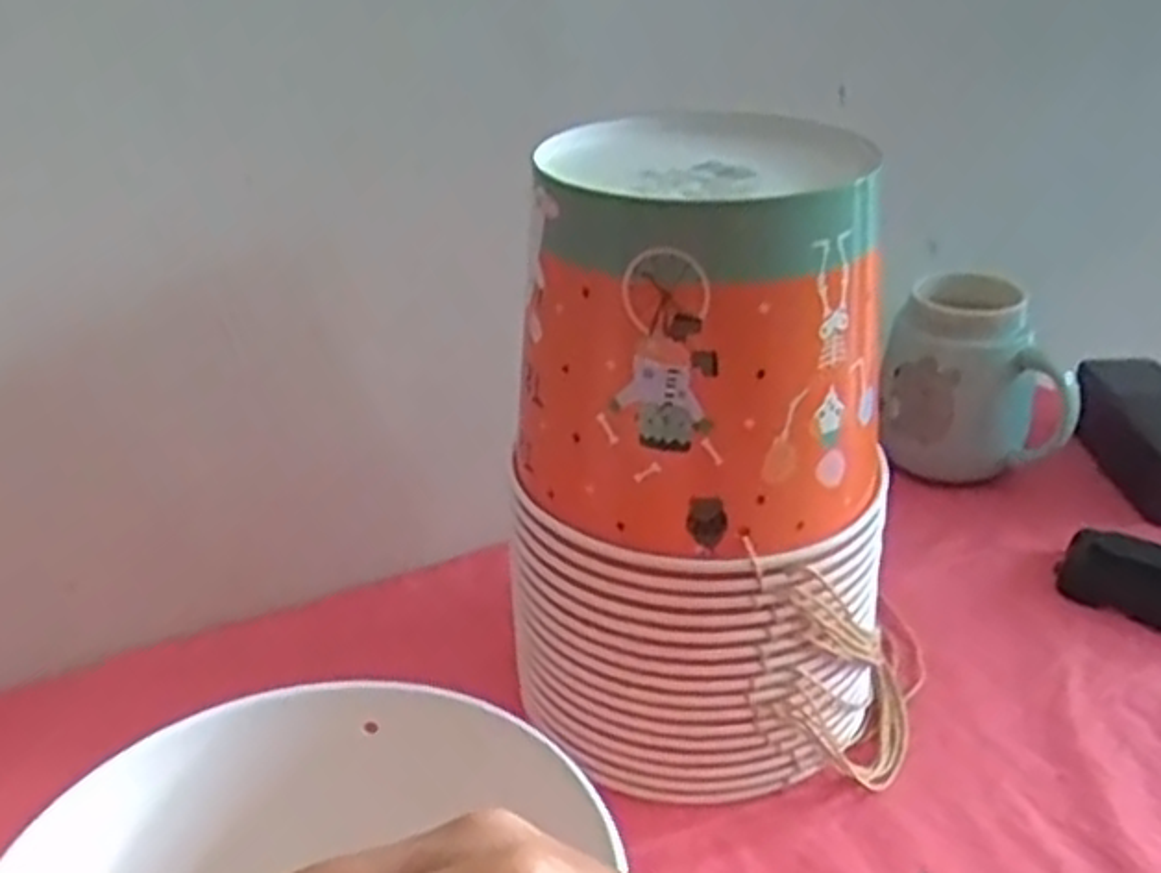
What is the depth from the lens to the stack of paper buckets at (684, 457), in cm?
45.9
